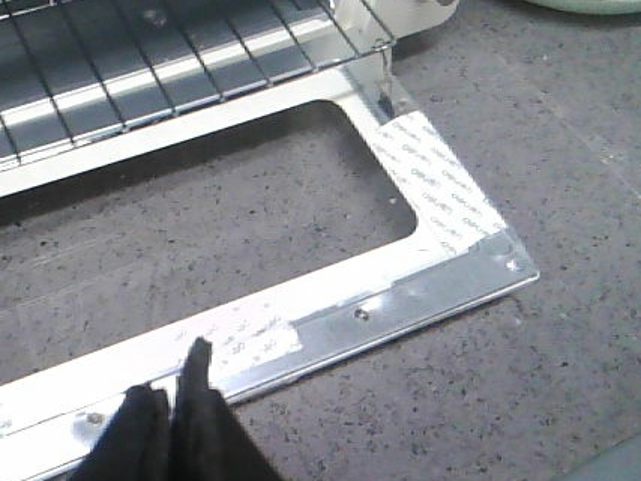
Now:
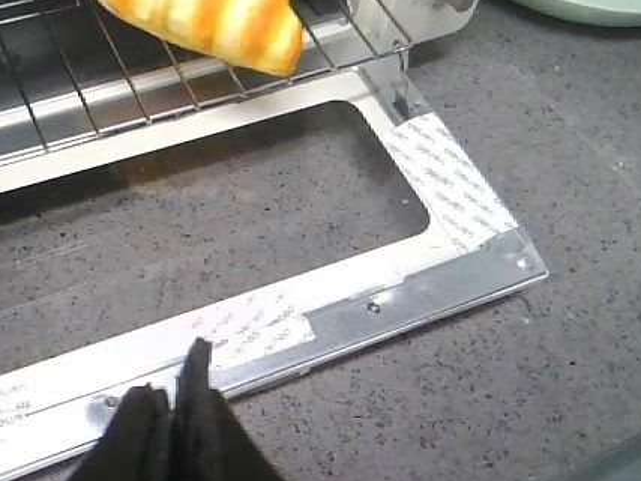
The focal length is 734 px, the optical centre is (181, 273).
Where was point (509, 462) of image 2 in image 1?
[502, 467]
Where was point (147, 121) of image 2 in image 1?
[123, 127]
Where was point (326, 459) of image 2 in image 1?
[317, 468]
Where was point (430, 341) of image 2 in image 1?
[420, 345]
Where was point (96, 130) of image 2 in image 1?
[71, 137]
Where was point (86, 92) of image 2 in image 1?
[59, 98]
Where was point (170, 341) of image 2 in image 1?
[155, 354]
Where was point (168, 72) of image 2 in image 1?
[144, 75]
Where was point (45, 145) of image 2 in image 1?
[19, 154]
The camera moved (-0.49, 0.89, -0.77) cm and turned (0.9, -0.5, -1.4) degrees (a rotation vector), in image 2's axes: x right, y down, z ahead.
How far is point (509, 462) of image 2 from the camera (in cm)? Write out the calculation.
In image 1: (502, 467)
Lens distortion: small
Without the rotation = (502, 467) rotated by (-0.9, 0.5, 1.4) degrees = (506, 488)
Parallax in y = 488 - 462 = 26 px
Pixels from centre = 488 - 273 = 215 px
Depth = (focal length × move down - pixels from centre × move ahead) / parallax = (734 × 0.89 - 215 × (-0.77)) / 26 = (653.26 - (-165.55)) / 26 = 818.81 / 26 = 31.5 cm
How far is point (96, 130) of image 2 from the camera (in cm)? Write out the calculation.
In image 1: (71, 137)
Lens distortion: small
Without the rotation = (71, 137) rotated by (-0.9, 0.5, 1.4) degrees = (81, 146)
Parallax in y = 146 - 130 = 16 px
Pixels from centre = 146 - 273 = -127 px
Depth = (focal length × move down - pixels from centre × move ahead) / parallax = (734 × 0.89 - (-127) × (-0.77)) / 16 = (653.26 - 97.79) / 16 = 555.47 / 16 = 34.7 cm
